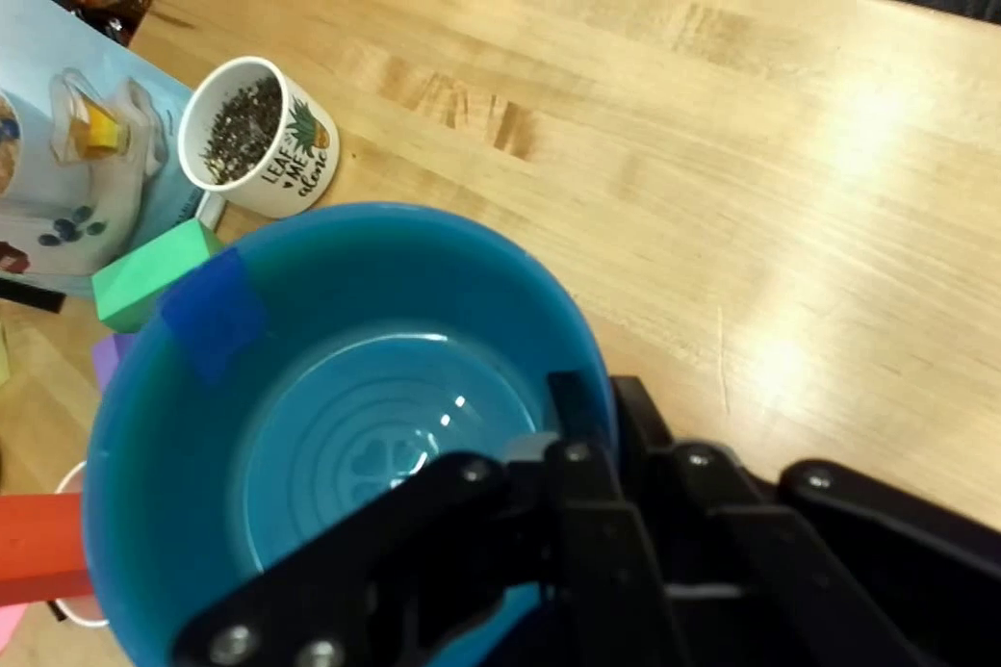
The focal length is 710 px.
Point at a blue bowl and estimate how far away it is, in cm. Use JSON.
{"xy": [375, 385], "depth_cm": 21.2}
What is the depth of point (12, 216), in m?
0.376
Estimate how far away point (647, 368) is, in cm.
33.3
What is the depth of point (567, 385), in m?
0.159
